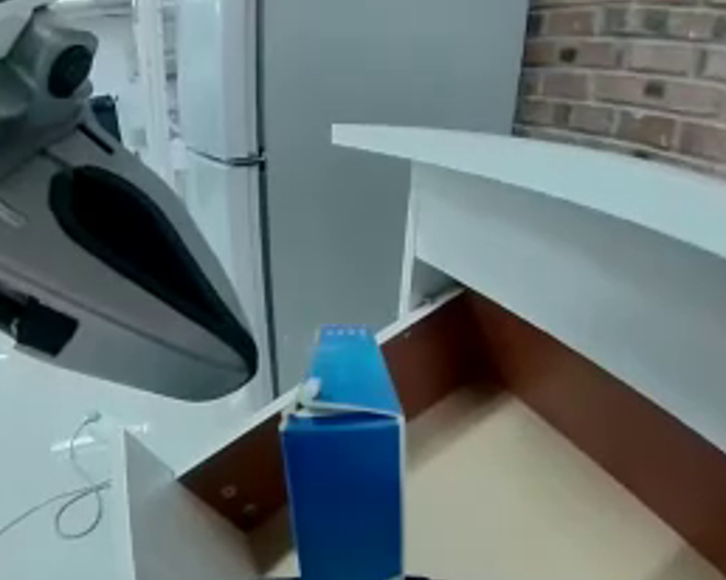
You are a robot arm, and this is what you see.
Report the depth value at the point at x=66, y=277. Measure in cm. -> 10.4 cm
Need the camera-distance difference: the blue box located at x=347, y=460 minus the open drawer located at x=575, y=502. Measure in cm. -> -18.5 cm
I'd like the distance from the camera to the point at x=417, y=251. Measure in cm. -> 33.1 cm
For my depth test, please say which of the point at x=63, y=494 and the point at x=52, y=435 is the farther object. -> the point at x=52, y=435
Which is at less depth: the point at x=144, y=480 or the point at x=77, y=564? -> the point at x=144, y=480
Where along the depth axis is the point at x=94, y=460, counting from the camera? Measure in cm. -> 91.1 cm
